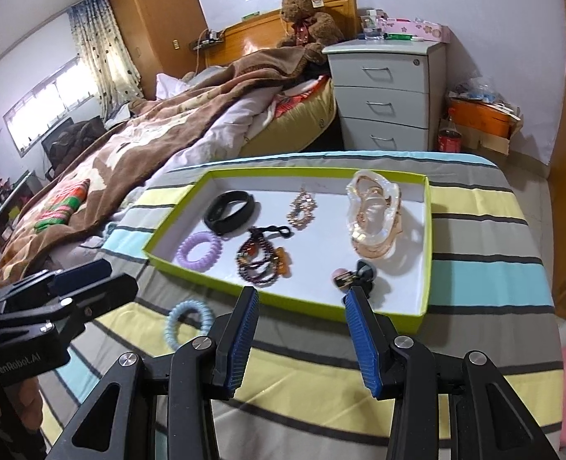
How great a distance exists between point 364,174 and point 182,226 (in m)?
0.221

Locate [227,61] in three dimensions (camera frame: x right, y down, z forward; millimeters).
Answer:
(-460, -1329, 1684)

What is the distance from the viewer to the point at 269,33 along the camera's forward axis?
129.0 centimetres

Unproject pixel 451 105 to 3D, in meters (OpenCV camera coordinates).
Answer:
(0.695, -0.523, 0.803)

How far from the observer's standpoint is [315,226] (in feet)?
0.832

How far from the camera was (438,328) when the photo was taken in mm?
151

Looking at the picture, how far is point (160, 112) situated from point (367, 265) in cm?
151.8

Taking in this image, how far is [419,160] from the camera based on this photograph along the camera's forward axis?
286mm

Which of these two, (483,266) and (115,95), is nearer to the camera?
(483,266)

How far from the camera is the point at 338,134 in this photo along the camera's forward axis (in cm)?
109.5

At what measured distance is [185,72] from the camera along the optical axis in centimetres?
175.0

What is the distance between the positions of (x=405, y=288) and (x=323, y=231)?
9.7 centimetres

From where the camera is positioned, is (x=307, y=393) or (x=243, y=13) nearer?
(x=307, y=393)

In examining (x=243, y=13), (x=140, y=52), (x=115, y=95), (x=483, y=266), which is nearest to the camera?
(x=483, y=266)

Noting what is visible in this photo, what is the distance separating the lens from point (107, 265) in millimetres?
173

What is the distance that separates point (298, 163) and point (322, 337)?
9.50 inches

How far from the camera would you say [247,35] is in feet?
4.582

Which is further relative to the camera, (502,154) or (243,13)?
(243,13)

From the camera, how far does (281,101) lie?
878 millimetres

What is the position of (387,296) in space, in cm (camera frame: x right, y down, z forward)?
(8.0, 5.2, 18.2)

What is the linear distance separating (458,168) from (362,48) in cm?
70.6

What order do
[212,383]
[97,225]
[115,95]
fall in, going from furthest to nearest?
[115,95], [97,225], [212,383]

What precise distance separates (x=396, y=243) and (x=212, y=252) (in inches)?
7.06
